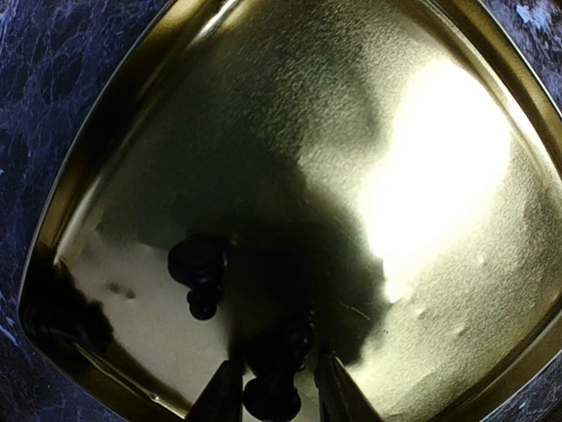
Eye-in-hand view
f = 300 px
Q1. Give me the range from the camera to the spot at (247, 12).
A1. about 2.6 in

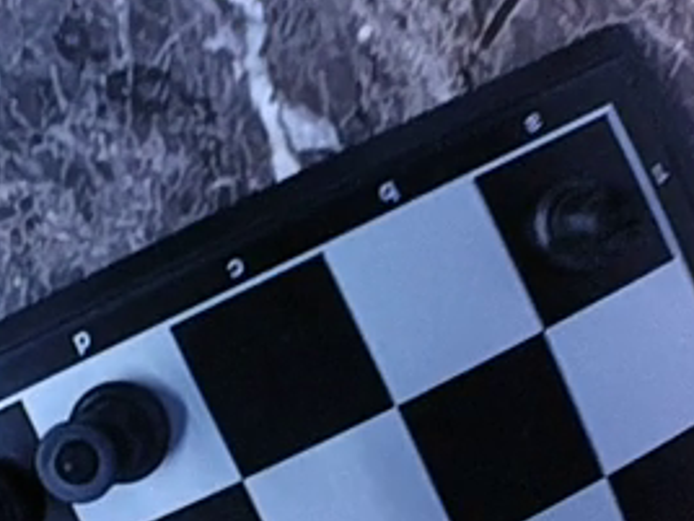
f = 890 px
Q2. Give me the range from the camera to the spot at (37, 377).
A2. about 6.2 in

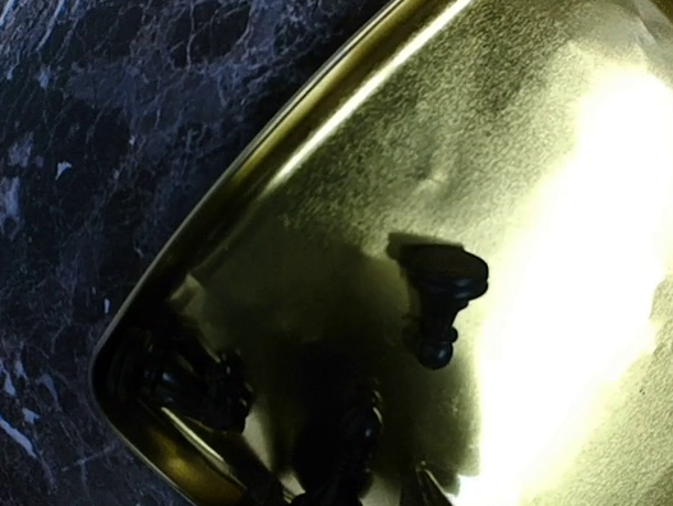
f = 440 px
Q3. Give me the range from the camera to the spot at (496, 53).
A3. about 3.1 in

